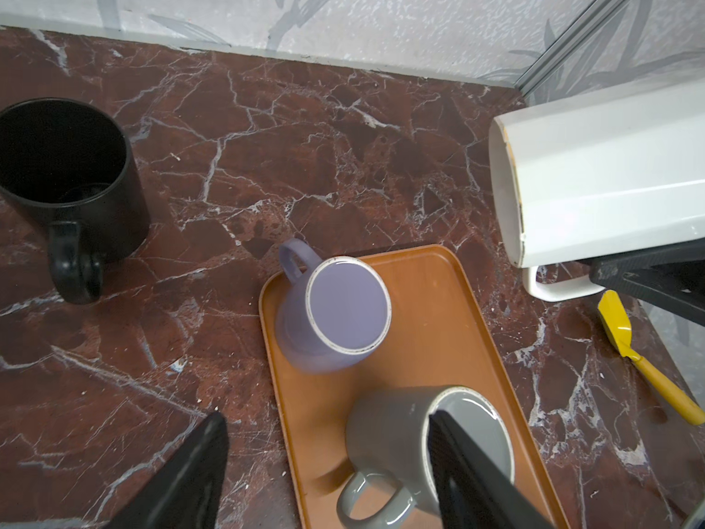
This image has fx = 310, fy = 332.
Would the black mug survive a crop that discards the right half of the image?

Yes.

If the black mug were pushed a little toward the right edge of the frame, would it get farther from the centre?

No.

